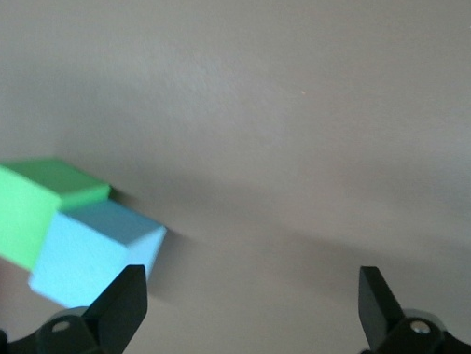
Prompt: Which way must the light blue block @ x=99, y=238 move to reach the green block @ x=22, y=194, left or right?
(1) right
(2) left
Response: 2

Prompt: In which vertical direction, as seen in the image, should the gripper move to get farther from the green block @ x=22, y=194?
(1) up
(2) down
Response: 2

